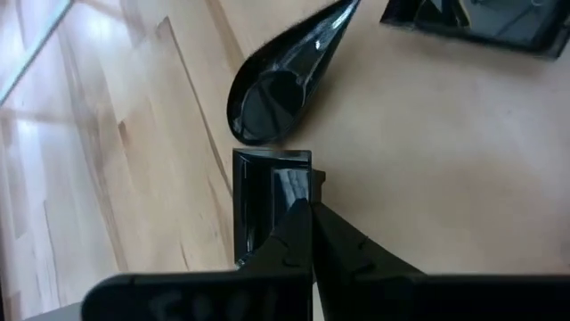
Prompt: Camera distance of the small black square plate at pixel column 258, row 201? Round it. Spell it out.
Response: five inches

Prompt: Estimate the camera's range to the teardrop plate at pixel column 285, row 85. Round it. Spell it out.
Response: six inches

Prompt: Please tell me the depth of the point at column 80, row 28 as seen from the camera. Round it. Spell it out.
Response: eleven inches

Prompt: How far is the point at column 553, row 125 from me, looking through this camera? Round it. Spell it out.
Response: four inches

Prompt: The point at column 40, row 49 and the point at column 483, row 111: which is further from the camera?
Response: the point at column 40, row 49

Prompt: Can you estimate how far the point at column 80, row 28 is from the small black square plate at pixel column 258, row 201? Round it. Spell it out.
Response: eleven inches

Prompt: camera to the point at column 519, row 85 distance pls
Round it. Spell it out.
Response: four inches

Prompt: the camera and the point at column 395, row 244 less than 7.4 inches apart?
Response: yes

